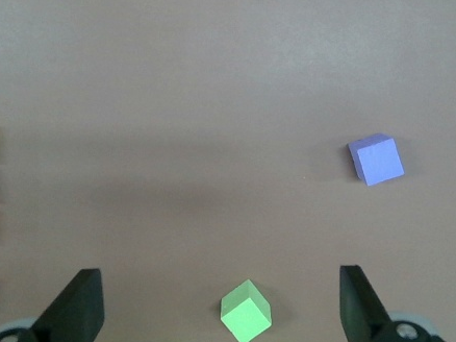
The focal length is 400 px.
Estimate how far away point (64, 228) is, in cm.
68.8
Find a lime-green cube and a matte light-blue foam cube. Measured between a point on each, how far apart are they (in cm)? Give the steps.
Lime-green cube: pixel (245, 308), depth ≈ 63.9 cm
Matte light-blue foam cube: pixel (375, 154), depth ≈ 60.6 cm
Difference across the image ≈ 31.5 cm
Depth difference = 63.9 - 60.6 = 3.3 cm
Distance = sqrt(difference across the image^2 + depth difference^2) = sqrt(31.5^2 + 3.3^2) = 31.7 cm
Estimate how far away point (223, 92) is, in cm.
65.8
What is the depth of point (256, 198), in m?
0.677
